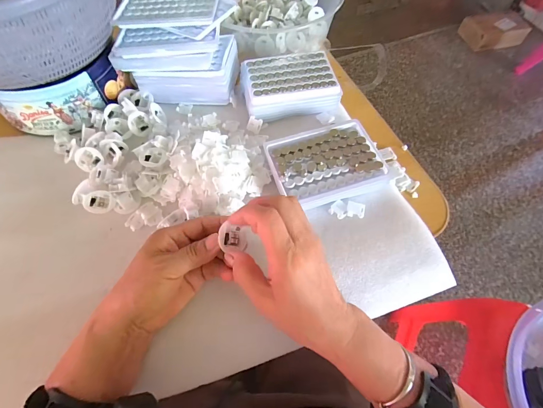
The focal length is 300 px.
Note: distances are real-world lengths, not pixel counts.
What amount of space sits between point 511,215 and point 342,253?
1215 millimetres

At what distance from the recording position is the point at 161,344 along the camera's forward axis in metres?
0.29

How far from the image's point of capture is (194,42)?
1.227ft

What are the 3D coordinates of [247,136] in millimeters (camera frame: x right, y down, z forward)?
(-32, -91, 408)

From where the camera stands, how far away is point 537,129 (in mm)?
1430

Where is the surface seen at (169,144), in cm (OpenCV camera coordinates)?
(-13.0, -7.7, 38.7)

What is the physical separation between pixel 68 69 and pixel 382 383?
46.2 centimetres

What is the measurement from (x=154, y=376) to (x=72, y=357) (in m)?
0.07

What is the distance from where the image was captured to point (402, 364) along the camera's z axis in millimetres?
246

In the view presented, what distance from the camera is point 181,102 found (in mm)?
448

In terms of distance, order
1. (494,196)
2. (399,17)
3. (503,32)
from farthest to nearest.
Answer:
(399,17), (503,32), (494,196)

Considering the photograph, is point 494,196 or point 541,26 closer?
point 494,196

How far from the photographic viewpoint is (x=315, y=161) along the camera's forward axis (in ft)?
1.18

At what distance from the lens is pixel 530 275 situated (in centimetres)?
107.6

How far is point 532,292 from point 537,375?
30.98 inches

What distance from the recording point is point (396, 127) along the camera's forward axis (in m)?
1.39

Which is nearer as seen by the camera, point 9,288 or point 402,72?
point 9,288

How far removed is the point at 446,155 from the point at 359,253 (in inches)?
48.32

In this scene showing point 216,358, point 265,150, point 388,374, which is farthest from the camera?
point 265,150

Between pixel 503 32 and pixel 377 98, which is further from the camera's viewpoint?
pixel 503 32

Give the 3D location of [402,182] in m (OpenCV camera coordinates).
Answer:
(0.169, -0.028, 0.386)

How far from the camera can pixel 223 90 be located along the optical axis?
16.46 inches

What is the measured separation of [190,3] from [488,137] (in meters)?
1.48
